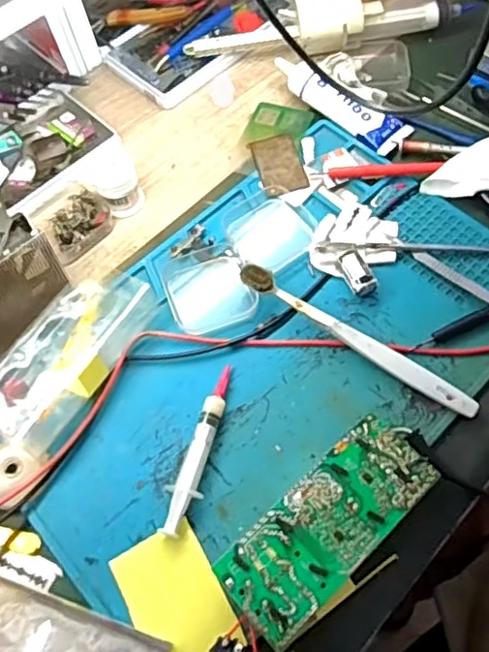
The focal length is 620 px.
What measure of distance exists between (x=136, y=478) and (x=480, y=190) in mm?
335

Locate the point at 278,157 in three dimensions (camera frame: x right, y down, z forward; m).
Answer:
(0.029, -0.143, 0.517)

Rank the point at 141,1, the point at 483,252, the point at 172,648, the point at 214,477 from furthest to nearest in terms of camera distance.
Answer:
the point at 141,1 > the point at 483,252 > the point at 214,477 > the point at 172,648

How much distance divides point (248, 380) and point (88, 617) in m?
0.171

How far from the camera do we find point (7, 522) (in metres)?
0.406

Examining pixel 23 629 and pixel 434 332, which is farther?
pixel 434 332

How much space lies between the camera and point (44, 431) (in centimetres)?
42.0

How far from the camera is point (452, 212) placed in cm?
48.5

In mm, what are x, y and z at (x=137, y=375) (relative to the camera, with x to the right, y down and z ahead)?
(-74, 34, 443)

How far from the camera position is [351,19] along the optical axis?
54.6 centimetres

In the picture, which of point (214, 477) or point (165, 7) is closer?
point (214, 477)

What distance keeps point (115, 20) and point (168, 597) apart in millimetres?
515

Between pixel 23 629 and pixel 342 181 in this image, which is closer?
pixel 23 629

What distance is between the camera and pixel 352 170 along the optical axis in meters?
0.508

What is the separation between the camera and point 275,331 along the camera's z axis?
0.452m

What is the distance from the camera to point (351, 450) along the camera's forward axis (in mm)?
385

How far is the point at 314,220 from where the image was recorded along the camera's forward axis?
48.5cm

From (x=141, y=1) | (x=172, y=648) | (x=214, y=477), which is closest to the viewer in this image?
(x=172, y=648)

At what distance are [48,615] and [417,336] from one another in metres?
0.293

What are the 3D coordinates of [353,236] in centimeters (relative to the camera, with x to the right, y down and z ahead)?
(8.5, -7.0, 47.6)

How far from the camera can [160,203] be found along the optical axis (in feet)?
1.710

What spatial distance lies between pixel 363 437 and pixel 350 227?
0.572 feet

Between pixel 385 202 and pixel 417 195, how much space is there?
1.06 inches
